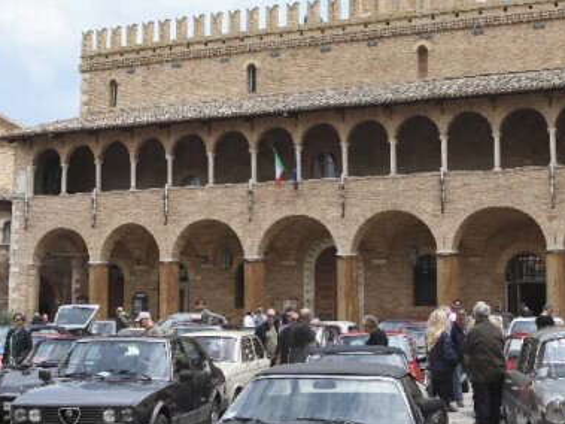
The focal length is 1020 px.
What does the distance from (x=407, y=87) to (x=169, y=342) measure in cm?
2452

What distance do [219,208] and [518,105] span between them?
10575mm

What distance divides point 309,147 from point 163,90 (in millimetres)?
7677

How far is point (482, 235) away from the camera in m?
33.7

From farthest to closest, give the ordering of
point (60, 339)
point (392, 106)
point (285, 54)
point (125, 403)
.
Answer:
point (285, 54), point (392, 106), point (60, 339), point (125, 403)

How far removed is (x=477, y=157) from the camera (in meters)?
34.2

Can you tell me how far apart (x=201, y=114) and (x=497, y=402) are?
25292 mm

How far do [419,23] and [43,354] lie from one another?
82.4 ft

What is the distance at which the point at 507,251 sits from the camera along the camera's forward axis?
3358cm

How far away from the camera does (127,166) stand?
39.9 m

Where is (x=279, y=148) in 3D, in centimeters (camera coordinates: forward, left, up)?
(3667, 11, 229)

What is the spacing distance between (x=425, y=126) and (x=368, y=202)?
12.8ft

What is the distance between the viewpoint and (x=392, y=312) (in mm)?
35158

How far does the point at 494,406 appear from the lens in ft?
36.8

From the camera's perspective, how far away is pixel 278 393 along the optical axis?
7361 mm

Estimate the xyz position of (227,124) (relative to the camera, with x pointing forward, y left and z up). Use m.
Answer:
(35.52, 1.93, 3.05)

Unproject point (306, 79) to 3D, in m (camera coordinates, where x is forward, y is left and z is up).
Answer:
(38.22, -0.89, 4.96)

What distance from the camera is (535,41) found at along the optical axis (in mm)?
35074

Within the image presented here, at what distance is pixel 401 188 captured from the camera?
32502 millimetres

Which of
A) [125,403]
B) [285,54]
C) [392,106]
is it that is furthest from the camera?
[285,54]

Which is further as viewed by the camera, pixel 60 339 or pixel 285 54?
pixel 285 54

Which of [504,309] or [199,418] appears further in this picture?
[504,309]

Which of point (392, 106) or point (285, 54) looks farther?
point (285, 54)
